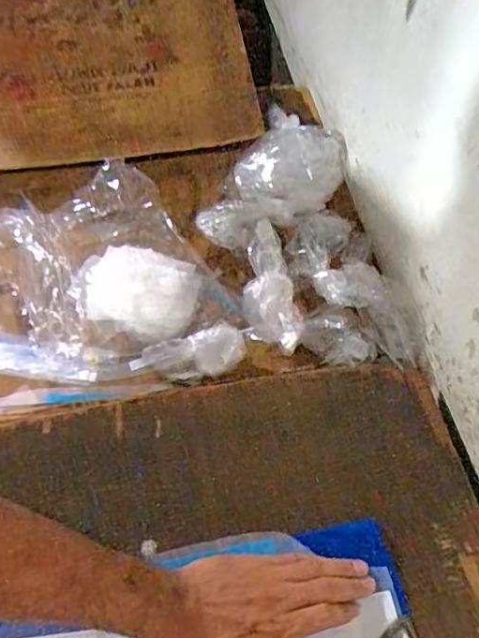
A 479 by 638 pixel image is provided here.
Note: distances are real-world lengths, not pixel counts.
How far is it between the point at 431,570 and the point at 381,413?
15.1 cm

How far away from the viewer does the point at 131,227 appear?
2.309 feet

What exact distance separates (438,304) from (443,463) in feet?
0.51

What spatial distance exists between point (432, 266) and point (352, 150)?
0.822 feet

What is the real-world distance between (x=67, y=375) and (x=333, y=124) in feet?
1.56

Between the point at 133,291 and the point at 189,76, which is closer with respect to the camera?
the point at 133,291

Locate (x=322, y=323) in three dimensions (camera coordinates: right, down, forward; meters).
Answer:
(0.091, 0.005, 0.601)

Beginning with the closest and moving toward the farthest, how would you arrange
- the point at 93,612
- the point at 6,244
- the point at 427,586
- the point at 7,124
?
1. the point at 93,612
2. the point at 427,586
3. the point at 6,244
4. the point at 7,124

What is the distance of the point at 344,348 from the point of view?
24.84 inches

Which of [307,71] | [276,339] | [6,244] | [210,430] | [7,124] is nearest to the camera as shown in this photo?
[210,430]

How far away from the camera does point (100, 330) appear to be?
64.1 centimetres

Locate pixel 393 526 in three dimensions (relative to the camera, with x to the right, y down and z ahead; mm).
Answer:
(139, 188, 490)

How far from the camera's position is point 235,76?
80.2 centimetres

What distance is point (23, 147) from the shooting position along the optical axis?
746 millimetres

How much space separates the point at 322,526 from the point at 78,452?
0.24m

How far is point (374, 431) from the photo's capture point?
542mm

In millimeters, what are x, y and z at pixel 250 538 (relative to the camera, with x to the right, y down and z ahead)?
(10, 196, 488)

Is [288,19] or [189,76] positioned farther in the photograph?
[288,19]

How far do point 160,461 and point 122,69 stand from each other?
54.9cm

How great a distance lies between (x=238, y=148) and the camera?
751 mm

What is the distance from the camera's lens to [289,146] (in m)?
0.70

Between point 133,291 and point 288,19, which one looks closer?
point 133,291

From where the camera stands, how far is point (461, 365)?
526mm
